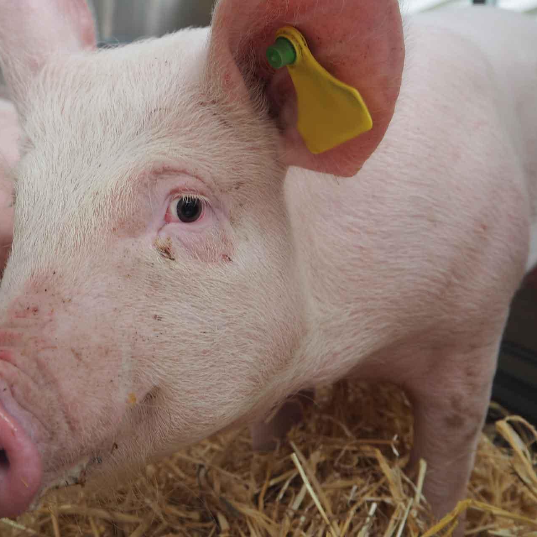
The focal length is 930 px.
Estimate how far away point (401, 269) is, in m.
0.542
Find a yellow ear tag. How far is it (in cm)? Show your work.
Location: (318, 95)
Opposite edges: (278, 30), (347, 140)
Apparent size = √((347 - 278)² + (140 - 30)²) = 130 px
Real size ≈ 6.2 cm
Depth = focal length × real size / apparent size = 930 × 6.2 / 130 = 44.4 cm
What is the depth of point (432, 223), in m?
0.546
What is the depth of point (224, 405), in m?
0.463
